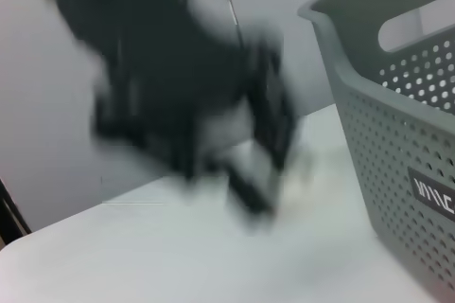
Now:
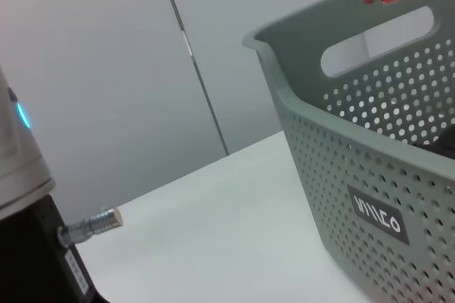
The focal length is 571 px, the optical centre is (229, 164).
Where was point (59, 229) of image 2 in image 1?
moved
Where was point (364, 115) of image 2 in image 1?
[421, 93]
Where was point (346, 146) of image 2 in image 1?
[410, 126]
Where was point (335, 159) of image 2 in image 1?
[395, 139]
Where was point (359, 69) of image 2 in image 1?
[419, 44]
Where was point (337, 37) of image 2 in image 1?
[396, 10]
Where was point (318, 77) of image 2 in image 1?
[375, 51]
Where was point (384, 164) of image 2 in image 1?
[453, 146]
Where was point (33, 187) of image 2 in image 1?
moved
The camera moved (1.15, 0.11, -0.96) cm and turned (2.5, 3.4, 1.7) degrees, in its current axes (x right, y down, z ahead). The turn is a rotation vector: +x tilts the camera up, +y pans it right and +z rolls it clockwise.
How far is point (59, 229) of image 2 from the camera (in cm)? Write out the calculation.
Match in image 1: it moved, so can't triangulate
Depth by eye ≈ 25.5 cm
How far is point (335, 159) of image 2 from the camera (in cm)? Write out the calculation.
Match in image 1: (395, 139)
Lens distortion: small
Corrected for the turn = (395, 139) rotated by (-2.5, -3.4, -1.7) degrees = (358, 160)
Shift in x = 358 − 335 = 23 px
Pixels from centre = 358 − 229 = 129 px
Depth = (focal length × move right − pixels from centre × move ahead) / shift = (571 × 1.15 − 129 × (-0.96)) / 23 = (656.65 − (-123.84)) / 23 = 780.49 / 23 = 33.9 cm
